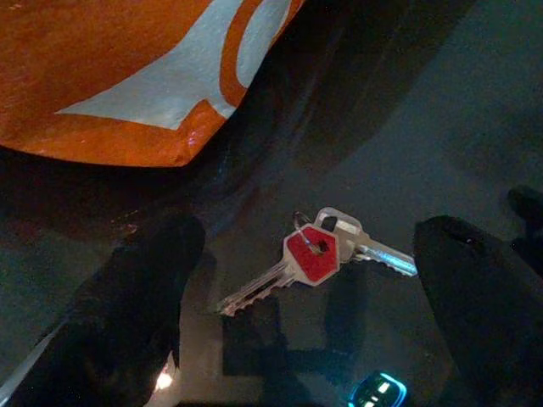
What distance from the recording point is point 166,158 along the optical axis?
12.6 cm

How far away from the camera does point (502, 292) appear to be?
66 millimetres

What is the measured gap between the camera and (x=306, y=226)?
14.5cm

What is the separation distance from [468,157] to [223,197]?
0.388 feet

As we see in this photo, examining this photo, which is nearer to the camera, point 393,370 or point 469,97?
point 393,370

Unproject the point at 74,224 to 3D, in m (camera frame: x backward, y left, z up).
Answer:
(-0.139, 0.083, -0.008)

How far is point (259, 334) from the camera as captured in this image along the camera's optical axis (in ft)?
0.447

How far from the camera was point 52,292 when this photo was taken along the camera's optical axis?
0.432 ft

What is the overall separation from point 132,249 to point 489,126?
0.175 metres

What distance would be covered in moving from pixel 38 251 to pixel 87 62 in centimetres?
9.1

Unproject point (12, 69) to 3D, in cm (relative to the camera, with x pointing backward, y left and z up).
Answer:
(-7.2, 5.7, 2.9)

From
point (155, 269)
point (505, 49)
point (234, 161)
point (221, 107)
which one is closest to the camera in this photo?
point (155, 269)

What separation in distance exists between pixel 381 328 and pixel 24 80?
0.473 feet

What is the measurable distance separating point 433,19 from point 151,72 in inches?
6.39

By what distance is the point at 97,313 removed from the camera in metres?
0.057

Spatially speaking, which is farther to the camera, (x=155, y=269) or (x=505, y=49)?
(x=505, y=49)

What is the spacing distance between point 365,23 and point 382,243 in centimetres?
11.7

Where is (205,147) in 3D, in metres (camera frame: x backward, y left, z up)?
(-0.153, 0.032, 0.026)

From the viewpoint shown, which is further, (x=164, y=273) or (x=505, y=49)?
(x=505, y=49)

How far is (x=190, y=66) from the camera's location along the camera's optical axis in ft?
0.342

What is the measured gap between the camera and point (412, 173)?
15.7 cm

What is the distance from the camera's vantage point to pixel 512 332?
0.062 meters

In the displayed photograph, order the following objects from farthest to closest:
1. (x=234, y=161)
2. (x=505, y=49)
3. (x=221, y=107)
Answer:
(x=505, y=49)
(x=234, y=161)
(x=221, y=107)
